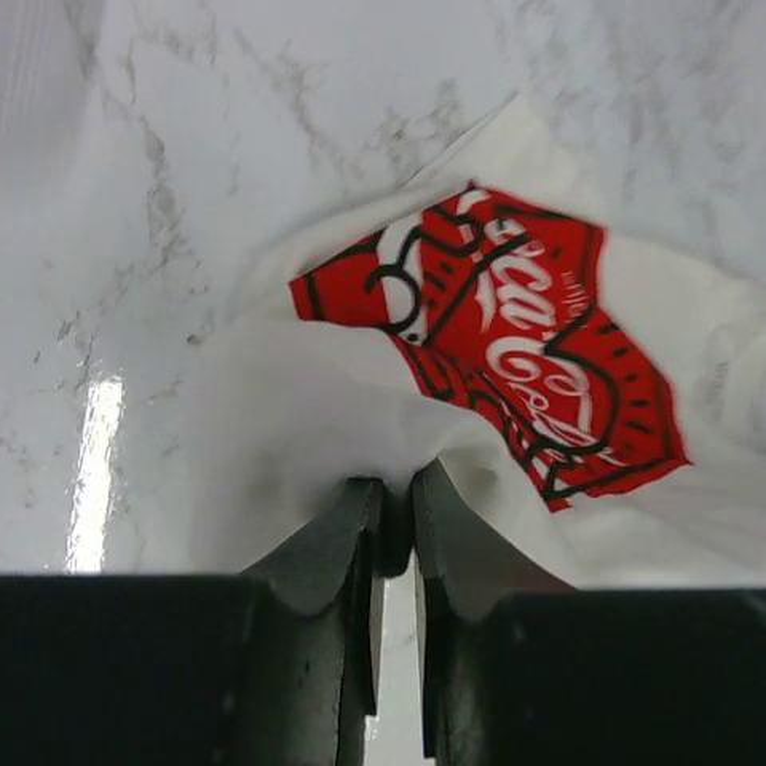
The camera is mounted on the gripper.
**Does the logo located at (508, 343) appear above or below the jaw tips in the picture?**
above

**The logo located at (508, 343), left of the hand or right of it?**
right

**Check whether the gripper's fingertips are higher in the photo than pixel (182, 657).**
yes

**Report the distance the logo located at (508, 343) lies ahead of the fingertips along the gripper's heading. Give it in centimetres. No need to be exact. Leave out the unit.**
22

